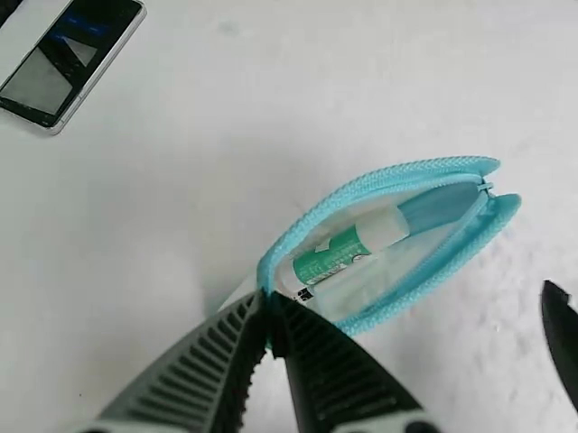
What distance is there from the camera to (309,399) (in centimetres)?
8.5

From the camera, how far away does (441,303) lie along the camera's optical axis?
28.2 centimetres

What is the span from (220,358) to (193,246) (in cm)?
22.6

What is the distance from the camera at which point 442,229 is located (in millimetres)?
175

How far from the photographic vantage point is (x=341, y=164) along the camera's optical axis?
0.31 meters

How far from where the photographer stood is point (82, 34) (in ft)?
1.16

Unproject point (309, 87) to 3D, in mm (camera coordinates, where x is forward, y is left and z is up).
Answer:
(326, -16, 101)

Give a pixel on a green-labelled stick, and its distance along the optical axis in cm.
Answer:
(348, 253), 18.3 cm

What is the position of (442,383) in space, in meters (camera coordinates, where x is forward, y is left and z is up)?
(0.276, -0.104, -0.115)

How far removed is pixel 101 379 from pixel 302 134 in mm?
237

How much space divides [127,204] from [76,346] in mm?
113

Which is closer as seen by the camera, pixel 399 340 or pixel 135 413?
pixel 135 413

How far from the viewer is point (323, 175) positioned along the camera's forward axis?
0.31m

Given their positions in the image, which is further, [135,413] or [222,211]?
[222,211]

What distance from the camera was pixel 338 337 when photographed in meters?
0.10

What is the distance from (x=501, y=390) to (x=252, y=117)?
264mm

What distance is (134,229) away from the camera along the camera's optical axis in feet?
1.05
